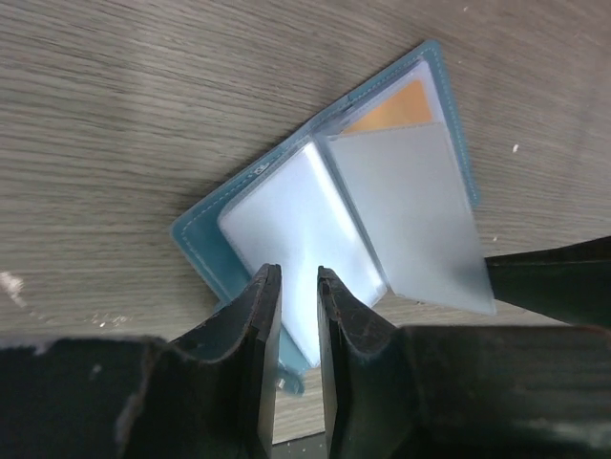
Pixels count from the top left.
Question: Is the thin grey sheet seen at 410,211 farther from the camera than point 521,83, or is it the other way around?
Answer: Point 521,83 lies farther out.

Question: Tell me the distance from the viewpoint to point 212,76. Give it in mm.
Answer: I'd estimate 145 mm.

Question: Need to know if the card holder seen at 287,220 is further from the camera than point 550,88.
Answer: nope

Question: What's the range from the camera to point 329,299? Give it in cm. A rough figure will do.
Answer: It's 11 cm away.

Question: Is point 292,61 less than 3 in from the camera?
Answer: nope

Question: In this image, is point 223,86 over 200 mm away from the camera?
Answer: nope

